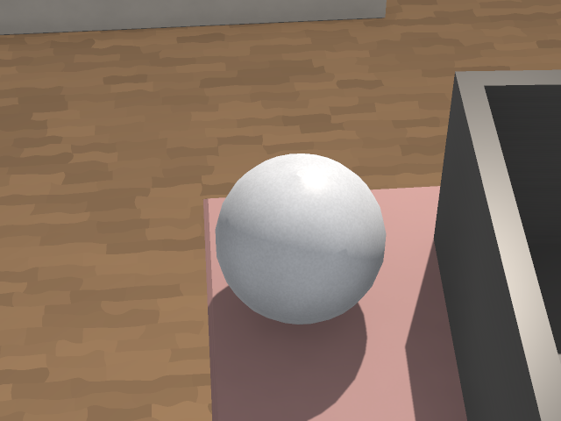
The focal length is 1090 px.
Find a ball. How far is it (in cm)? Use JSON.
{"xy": [300, 239], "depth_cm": 33.5}
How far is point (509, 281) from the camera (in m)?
0.284
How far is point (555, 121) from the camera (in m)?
0.359
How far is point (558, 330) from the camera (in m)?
0.367
